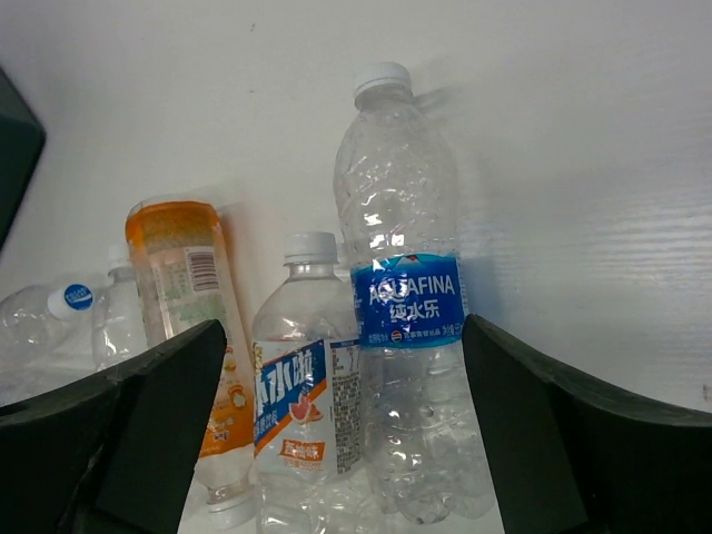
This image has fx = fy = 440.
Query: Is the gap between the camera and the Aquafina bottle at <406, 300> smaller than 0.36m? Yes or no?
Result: yes
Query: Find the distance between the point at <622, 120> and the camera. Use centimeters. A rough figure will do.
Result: 21cm from the camera.
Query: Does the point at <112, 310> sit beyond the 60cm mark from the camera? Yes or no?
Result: no
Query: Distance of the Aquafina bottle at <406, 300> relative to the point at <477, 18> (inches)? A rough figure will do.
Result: approx 7in
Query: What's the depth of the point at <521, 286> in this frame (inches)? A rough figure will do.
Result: The point at <521, 286> sits about 9in away.
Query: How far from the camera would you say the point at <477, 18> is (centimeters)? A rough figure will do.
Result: The camera is 25cm from the point at <477, 18>.
